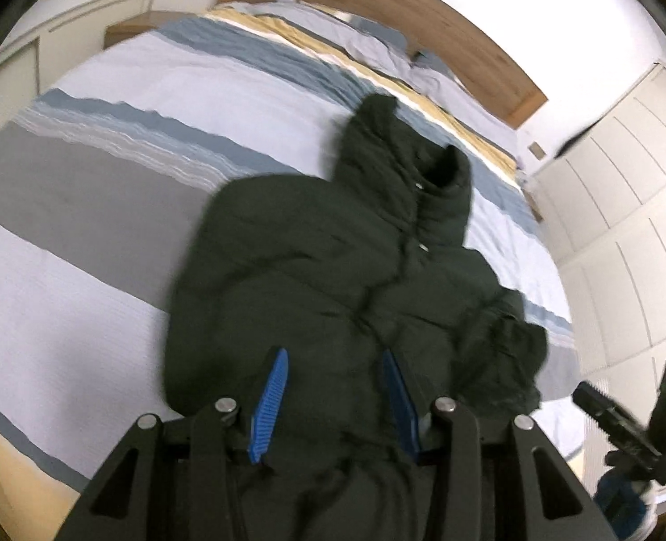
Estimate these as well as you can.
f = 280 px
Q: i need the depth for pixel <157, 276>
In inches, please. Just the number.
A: 9.0
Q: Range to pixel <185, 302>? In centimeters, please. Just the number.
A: 20.1
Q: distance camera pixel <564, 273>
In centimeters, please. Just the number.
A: 123.6
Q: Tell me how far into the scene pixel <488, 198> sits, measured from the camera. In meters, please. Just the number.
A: 0.731
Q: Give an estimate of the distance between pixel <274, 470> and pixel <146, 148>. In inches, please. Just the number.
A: 15.7
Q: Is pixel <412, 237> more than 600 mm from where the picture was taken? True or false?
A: false
